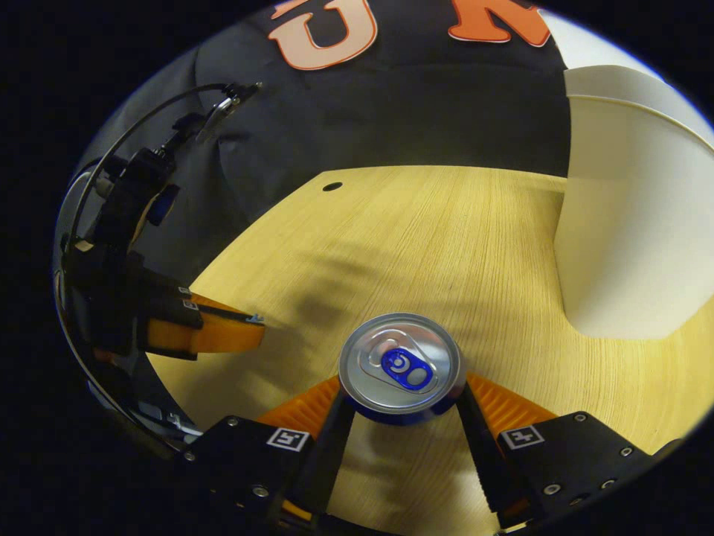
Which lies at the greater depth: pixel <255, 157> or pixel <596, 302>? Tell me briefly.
The farther one is pixel <255, 157>.

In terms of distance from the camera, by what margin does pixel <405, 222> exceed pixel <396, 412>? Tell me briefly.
It's 29.3 cm farther away.

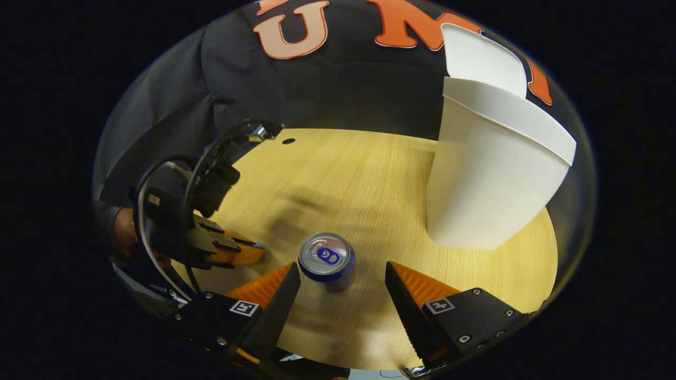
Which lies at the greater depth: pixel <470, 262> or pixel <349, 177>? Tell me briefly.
The farther one is pixel <349, 177>.

